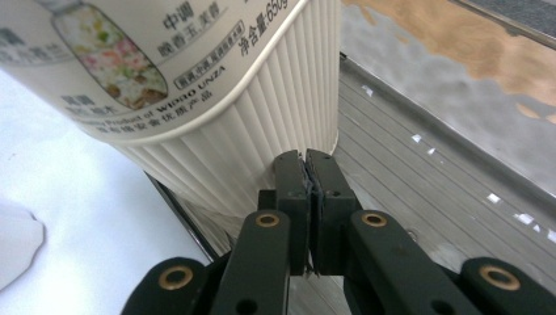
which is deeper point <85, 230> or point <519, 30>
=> point <85, 230>
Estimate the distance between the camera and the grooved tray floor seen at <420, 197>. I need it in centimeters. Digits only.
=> 16.6
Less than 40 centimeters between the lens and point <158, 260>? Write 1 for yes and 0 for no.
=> 1
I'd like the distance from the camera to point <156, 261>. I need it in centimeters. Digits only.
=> 16.9
